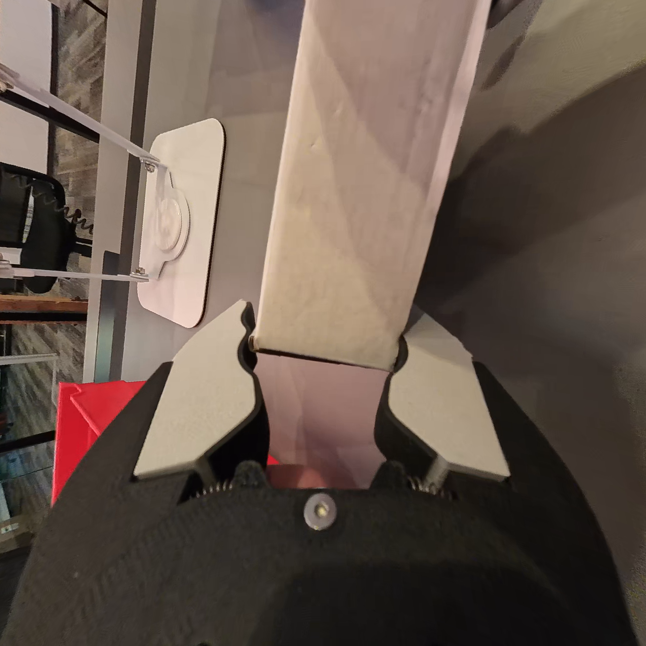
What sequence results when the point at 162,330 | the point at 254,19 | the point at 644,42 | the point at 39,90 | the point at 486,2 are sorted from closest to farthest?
the point at 486,2 < the point at 644,42 < the point at 39,90 < the point at 254,19 < the point at 162,330

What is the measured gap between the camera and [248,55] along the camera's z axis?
25.6 centimetres

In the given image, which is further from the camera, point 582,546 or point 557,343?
point 557,343

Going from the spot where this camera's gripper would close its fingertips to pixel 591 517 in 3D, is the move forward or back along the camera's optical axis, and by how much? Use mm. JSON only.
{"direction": "back", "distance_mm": 91}

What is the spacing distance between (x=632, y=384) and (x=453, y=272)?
3.58 inches

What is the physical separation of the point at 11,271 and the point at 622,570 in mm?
428

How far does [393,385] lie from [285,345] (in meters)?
0.038

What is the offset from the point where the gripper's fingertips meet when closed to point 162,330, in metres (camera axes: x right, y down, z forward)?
(-0.214, 0.020, 0.217)

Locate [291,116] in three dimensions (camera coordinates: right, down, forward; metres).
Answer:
(-0.009, -0.059, 0.077)

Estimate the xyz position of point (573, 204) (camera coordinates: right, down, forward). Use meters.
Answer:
(0.119, -0.056, 0.128)

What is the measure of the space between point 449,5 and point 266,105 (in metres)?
0.220

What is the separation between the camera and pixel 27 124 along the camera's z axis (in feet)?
10.014

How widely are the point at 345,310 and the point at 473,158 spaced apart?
0.132 metres

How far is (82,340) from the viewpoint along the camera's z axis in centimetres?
267.3

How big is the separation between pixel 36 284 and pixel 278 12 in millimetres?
1904

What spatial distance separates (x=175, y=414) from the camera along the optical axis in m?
0.071

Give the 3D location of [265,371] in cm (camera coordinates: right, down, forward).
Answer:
(-5.3, 4.5, 24.9)

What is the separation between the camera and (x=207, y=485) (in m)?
0.063

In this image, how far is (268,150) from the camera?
0.799 feet

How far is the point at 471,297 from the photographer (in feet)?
0.503

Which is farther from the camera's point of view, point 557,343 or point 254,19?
point 254,19

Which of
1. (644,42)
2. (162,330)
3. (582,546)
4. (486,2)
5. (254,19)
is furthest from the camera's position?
(162,330)

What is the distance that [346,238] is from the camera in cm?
8.4

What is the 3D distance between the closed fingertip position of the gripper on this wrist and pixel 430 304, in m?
0.070

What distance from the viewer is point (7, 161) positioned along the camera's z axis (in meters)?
2.989

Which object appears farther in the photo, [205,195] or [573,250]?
[205,195]

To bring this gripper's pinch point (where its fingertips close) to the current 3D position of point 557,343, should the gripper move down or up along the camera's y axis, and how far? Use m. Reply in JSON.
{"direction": "down", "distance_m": 0.020}
